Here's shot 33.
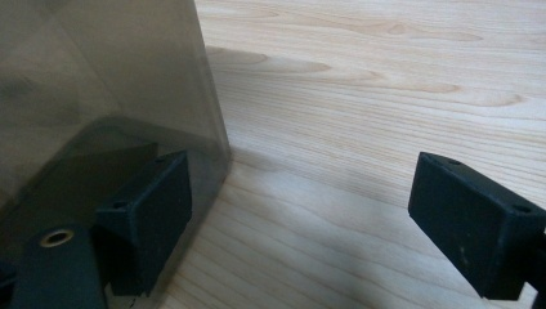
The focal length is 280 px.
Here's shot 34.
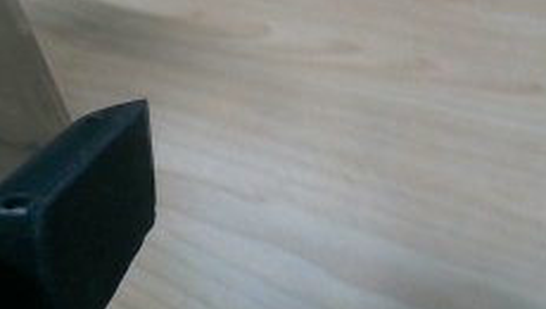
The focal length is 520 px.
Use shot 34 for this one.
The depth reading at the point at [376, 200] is 19 centimeters.
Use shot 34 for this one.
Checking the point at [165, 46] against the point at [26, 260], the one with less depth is the point at [26, 260].
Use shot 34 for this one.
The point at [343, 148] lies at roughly 21 centimeters from the camera.
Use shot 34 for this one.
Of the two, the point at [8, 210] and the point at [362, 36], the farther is the point at [362, 36].
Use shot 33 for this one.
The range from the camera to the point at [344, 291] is 12 centimeters.
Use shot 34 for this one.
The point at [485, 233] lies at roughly 18 centimeters from the camera.
